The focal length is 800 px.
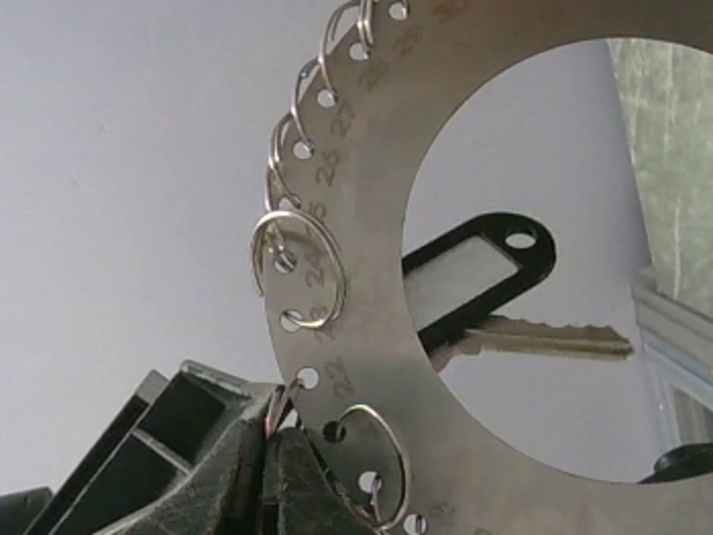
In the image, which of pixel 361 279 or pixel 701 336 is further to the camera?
pixel 701 336

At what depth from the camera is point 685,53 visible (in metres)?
0.581

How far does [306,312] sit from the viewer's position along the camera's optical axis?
17.3cm

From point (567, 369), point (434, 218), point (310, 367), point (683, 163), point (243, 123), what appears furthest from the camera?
point (567, 369)

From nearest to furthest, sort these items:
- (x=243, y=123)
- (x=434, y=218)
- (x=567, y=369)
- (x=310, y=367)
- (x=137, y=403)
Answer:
(x=310, y=367), (x=137, y=403), (x=243, y=123), (x=434, y=218), (x=567, y=369)

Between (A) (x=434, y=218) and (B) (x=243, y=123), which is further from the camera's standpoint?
(A) (x=434, y=218)

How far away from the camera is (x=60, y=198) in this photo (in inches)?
26.25

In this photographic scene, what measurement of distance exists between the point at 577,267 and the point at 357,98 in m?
0.631

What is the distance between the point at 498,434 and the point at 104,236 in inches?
16.83

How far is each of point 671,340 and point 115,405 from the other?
51.4 cm

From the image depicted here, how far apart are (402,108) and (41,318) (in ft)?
1.948

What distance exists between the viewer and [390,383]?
0.558ft

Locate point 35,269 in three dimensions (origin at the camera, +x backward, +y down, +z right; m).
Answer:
(-0.677, 0.001, -0.278)

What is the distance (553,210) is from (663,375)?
0.195 meters

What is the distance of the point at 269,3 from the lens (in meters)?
0.662

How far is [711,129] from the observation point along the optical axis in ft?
1.908

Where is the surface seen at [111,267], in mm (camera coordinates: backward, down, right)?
(-689, 0, -215)

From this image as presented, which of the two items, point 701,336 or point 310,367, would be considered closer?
point 310,367

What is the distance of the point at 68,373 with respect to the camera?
706 mm

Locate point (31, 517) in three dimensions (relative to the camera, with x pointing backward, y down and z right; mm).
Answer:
(-276, 91, -118)

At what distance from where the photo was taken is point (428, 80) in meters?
0.174

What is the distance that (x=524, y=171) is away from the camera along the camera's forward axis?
736 mm

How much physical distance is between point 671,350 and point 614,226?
0.125 m
